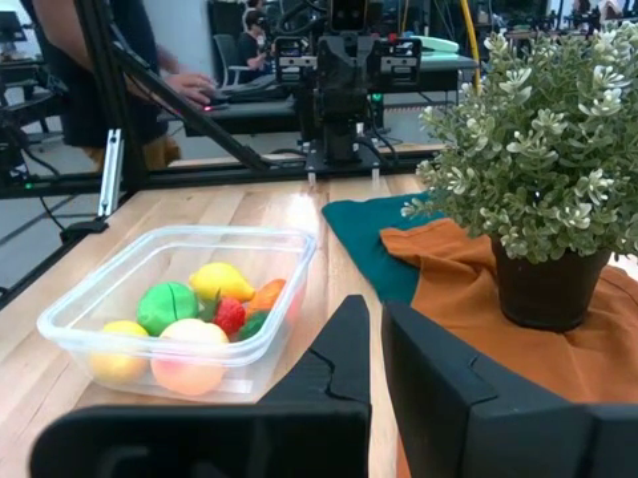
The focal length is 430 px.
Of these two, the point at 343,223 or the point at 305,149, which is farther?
the point at 305,149

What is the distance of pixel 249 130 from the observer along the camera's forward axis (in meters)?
1.08

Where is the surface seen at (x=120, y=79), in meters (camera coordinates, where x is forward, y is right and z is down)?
(0.674, -0.310, -0.250)

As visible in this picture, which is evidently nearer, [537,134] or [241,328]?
[537,134]

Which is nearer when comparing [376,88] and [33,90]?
[376,88]

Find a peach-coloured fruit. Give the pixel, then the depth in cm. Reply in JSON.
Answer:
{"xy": [190, 359], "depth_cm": 26.9}

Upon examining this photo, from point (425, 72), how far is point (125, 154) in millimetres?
668

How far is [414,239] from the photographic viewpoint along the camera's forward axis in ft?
1.62

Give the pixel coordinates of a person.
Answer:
(64,96)

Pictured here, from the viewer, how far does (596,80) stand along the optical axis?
22.9 centimetres

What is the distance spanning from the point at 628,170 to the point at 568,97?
0.05 metres

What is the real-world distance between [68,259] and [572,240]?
0.54 meters

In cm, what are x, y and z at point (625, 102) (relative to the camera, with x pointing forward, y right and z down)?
(24.2, 17.4, -7.7)

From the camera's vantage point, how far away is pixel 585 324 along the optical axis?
1.103 feet

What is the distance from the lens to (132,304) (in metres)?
0.40

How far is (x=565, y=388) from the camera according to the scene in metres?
0.28

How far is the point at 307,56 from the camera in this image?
54.6 cm

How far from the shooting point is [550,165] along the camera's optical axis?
0.835 ft

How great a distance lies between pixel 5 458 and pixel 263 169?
1.776ft
